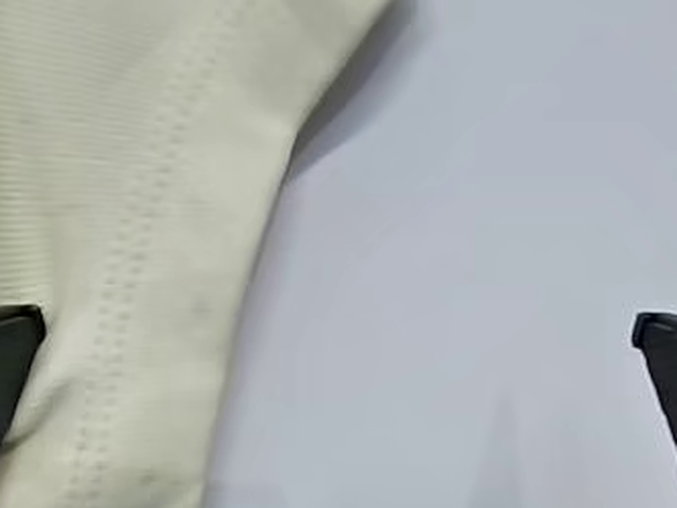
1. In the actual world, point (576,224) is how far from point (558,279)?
Around 1.4 centimetres.
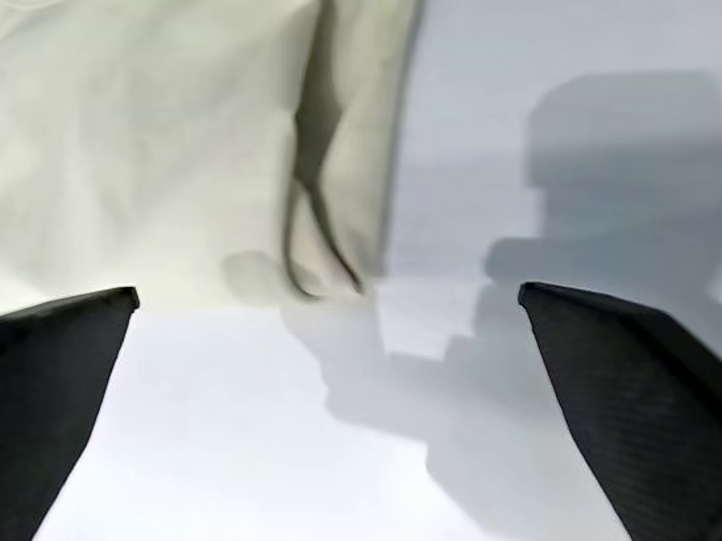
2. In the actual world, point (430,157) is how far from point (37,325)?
Around 10.8 centimetres.
